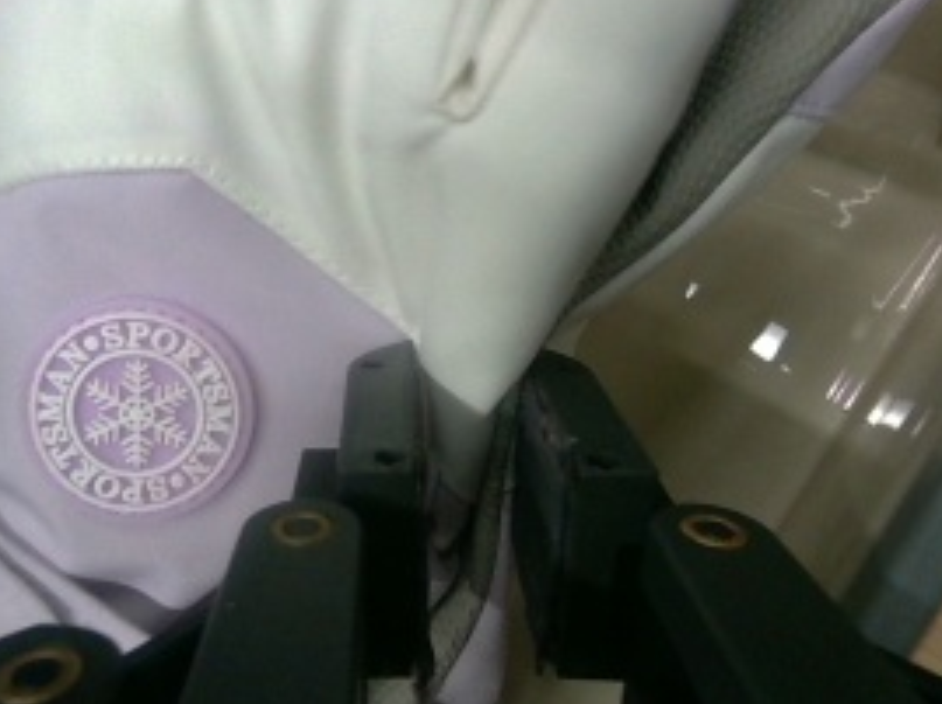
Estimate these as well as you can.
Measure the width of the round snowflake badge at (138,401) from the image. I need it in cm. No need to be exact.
3 centimeters

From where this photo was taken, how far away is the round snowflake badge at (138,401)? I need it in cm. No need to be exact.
9 centimeters

